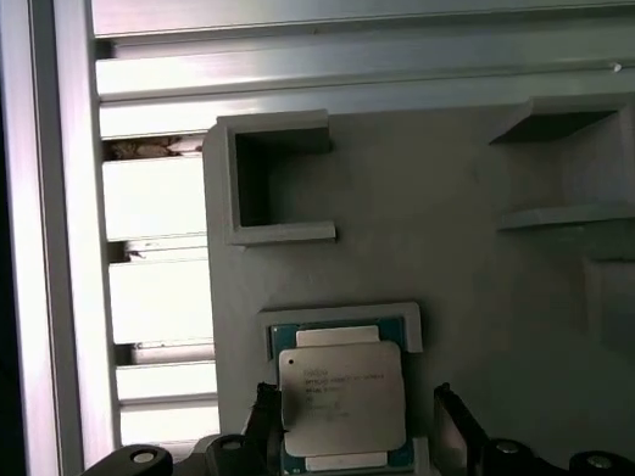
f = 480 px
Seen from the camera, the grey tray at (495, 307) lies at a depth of 178 mm.
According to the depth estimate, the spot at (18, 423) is 1027 mm from the camera.
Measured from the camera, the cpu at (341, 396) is 164 mm away.
